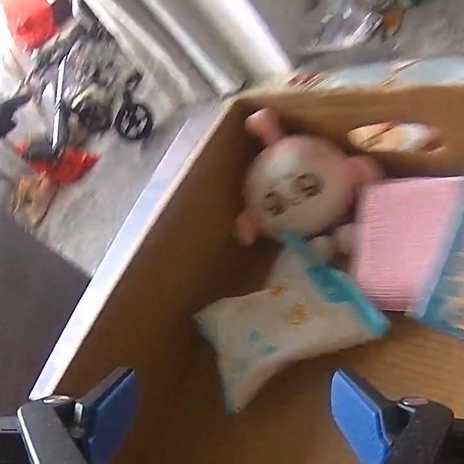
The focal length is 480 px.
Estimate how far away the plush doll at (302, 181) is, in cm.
42.5
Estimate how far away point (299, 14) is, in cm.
166.7
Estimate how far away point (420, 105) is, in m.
0.317
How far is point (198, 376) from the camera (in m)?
0.425
